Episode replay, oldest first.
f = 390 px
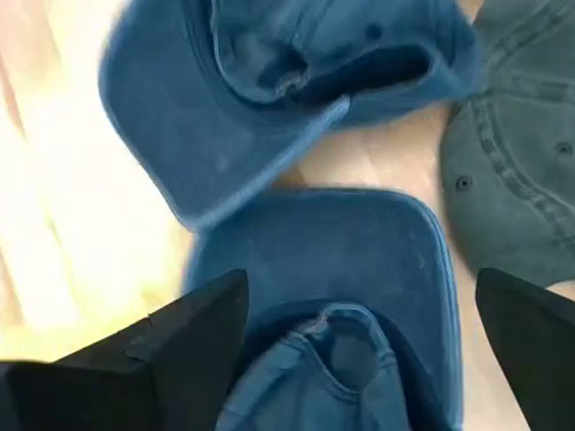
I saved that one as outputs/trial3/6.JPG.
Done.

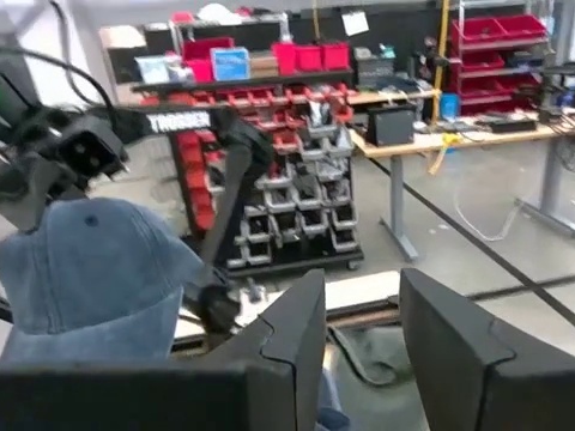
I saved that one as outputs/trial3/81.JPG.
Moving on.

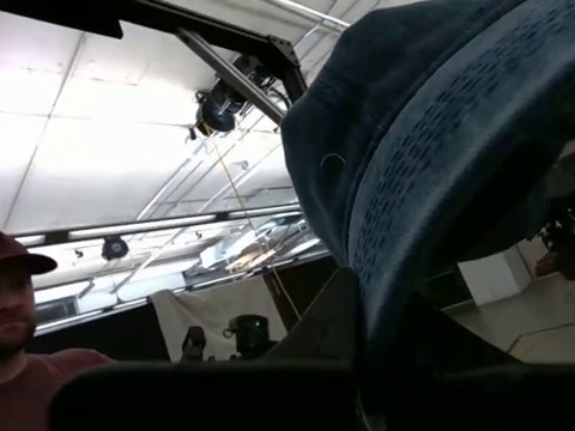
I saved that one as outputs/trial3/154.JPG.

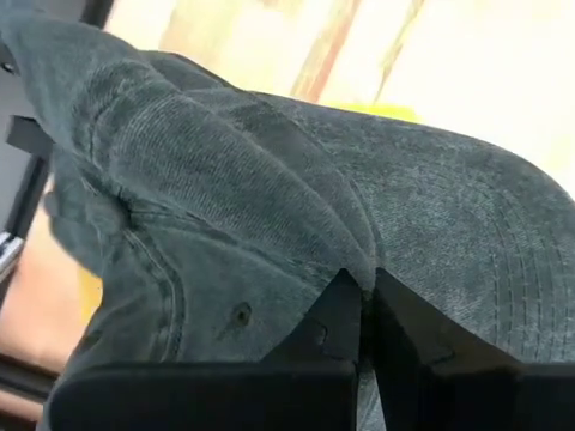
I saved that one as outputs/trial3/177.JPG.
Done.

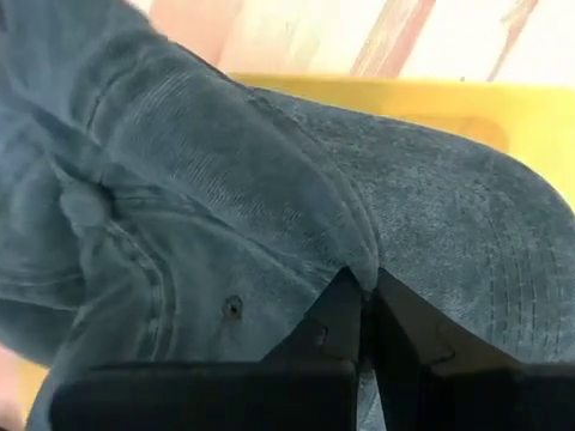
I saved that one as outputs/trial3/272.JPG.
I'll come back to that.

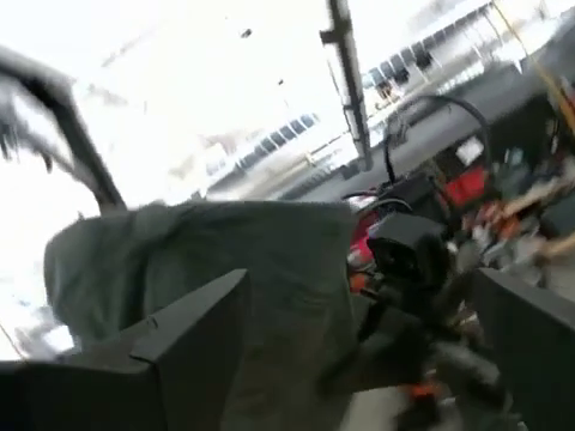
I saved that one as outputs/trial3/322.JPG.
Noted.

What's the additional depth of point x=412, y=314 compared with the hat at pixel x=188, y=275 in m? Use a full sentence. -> How much farther point x=412, y=314 is than the hat at pixel x=188, y=275 from the camera: 0.104 m.
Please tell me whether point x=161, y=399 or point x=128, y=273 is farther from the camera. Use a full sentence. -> From the camera's viewpoint, the farther of point x=161, y=399 and point x=128, y=273 is point x=128, y=273.
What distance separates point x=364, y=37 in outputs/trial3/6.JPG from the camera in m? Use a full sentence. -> The range from the camera to point x=364, y=37 in outputs/trial3/6.JPG is 0.214 m.
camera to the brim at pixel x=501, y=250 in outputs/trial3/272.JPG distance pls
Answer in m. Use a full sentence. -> The distance between the camera and the brim at pixel x=501, y=250 in outputs/trial3/272.JPG comes out to 0.115 m.
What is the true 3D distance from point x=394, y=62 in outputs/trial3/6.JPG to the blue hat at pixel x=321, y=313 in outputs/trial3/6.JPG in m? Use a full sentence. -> The actual distance between point x=394, y=62 in outputs/trial3/6.JPG and the blue hat at pixel x=321, y=313 in outputs/trial3/6.JPG is close to 0.150 m.
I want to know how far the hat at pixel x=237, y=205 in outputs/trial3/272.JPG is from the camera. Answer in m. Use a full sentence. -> The hat at pixel x=237, y=205 in outputs/trial3/272.JPG has a depth from the camera of 0.111 m.
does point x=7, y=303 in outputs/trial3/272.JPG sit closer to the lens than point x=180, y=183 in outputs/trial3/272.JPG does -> no
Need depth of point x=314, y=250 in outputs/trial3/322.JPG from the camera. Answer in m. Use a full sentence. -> Point x=314, y=250 in outputs/trial3/322.JPG has a depth from the camera of 0.189 m.
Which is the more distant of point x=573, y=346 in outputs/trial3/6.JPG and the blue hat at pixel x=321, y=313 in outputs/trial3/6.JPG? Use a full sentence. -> Of the pair point x=573, y=346 in outputs/trial3/6.JPG and the blue hat at pixel x=321, y=313 in outputs/trial3/6.JPG, the one farther out is the blue hat at pixel x=321, y=313 in outputs/trial3/6.JPG.
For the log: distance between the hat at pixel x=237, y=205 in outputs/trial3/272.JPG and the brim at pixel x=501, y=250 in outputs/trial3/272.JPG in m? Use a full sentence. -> The real-world distance between the hat at pixel x=237, y=205 in outputs/trial3/272.JPG and the brim at pixel x=501, y=250 in outputs/trial3/272.JPG is approximately 0.082 m.
